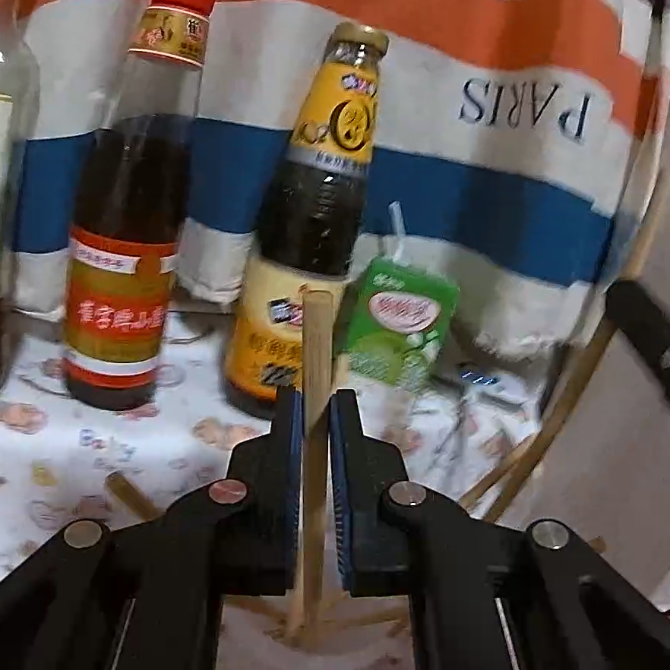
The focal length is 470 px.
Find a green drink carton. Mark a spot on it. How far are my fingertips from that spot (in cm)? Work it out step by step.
Where the fingertips would meet: pixel (308, 402), depth ≈ 13.1 cm
Green drink carton: pixel (406, 306), depth ≈ 30.9 cm
Forward = object depth - fingertip depth = 30.9 - 13.1 = 17.8 cm
Right of the fingertips ≈ 6.6 cm
Down from the fingertips ≈ -1.7 cm
Distance = √(forward² + right² + down²) = √(17.8² + 6.6² + (-1.7)²) = 19.1 cm
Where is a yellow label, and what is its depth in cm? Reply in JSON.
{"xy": [267, 341], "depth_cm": 27.0}
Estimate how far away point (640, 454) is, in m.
0.304
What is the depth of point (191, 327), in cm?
34.6
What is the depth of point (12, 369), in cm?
24.2
